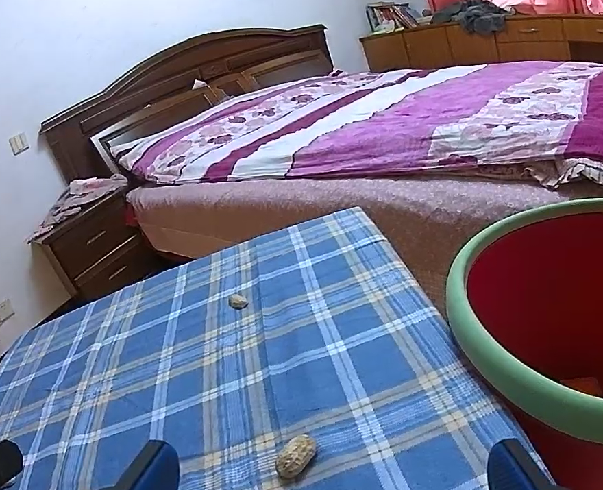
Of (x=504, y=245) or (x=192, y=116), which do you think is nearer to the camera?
(x=504, y=245)

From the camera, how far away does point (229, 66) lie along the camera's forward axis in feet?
8.066

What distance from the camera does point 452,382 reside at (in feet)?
0.803

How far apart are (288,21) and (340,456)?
3.129 meters

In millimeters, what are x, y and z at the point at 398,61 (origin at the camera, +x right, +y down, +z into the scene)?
(761, -1561, 3215)

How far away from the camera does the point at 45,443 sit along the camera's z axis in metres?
0.310

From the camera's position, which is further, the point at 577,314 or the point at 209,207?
the point at 209,207

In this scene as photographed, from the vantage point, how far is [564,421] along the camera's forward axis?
0.181 meters

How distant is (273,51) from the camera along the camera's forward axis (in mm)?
2672

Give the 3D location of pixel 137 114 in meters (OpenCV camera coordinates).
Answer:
(-0.869, -0.728, 2.063)

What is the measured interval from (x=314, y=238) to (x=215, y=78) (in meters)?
2.218

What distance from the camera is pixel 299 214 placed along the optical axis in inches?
40.99

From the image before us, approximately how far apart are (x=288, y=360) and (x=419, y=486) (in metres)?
0.152

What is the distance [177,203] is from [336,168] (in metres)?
0.713

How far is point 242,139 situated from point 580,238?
157.7 centimetres

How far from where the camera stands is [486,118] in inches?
35.94

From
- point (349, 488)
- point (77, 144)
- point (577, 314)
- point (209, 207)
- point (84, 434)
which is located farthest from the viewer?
point (77, 144)

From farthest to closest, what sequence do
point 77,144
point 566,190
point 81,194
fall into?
point 77,144
point 81,194
point 566,190

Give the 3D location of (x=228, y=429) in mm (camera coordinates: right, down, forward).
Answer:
(-52, 125, 268)

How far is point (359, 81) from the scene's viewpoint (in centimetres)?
246.5

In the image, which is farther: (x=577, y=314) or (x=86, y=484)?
(x=577, y=314)

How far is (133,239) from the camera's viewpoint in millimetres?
1827

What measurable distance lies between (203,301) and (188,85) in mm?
2166
